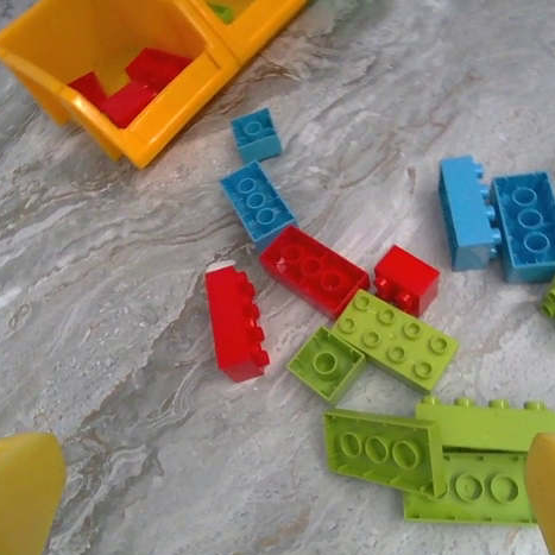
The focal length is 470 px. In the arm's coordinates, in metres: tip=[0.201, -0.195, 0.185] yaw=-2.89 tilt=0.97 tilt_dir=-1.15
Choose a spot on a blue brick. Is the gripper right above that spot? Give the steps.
Blue brick: at (537, 252)
Spot straight below the gripper: (376, 509)
Error right in the picture: about 0.102 m
Error up in the picture: about 0.124 m
Picture right, in the arm's axes = (cos(yaw), sin(yaw)) = (cos(-2.89), sin(-2.89)) = (-0.969, -0.249)
Picture up, in the arm's axes = (-sin(yaw), cos(yaw)) = (0.249, -0.969)
Move = error right * picture right + error up * picture up = 0.102 * (-0.969, -0.249) + 0.124 * (0.249, -0.969) = (-0.068, -0.146) m
Goal = tip + move = (0.201, -0.195) + (-0.068, -0.146) = (0.133, -0.341) m
Length of the move = sqrt((-0.068)^2 + (-0.146)^2) = 0.161 m
Lined up (within 0.02 m)? 0.161 >= 0.02, so no
